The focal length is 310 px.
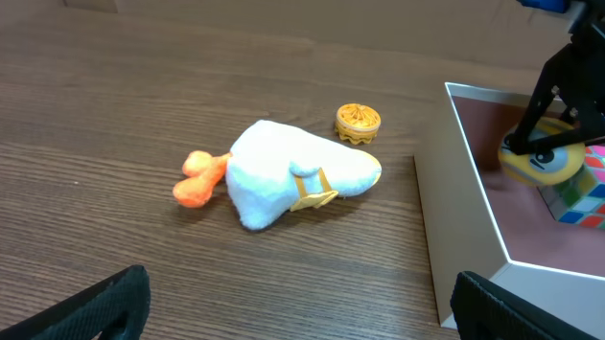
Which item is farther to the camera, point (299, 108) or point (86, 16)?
point (86, 16)

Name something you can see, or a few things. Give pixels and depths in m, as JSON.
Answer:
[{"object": "yellow toy", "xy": [544, 161], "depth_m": 0.261}]

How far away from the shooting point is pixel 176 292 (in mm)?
222

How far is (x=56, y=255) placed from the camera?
23.5 centimetres

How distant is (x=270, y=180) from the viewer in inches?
9.18

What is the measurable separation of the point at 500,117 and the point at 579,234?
13.1 centimetres

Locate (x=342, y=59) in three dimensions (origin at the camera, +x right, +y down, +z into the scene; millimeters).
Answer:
(67, -183, 515)

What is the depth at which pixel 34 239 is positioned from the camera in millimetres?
243

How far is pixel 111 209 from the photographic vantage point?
26.9 cm

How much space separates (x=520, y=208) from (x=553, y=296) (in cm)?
16.8

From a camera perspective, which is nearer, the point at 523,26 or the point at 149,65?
the point at 149,65

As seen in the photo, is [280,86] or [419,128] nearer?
[419,128]

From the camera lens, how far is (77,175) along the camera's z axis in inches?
11.59

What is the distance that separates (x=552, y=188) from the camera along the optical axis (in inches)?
12.18

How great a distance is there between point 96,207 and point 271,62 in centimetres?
32.7

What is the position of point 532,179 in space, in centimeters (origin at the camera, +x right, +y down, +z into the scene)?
(20.3, 0.8, 27.1)

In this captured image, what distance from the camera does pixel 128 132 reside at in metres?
0.345

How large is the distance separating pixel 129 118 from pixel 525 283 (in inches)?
15.63
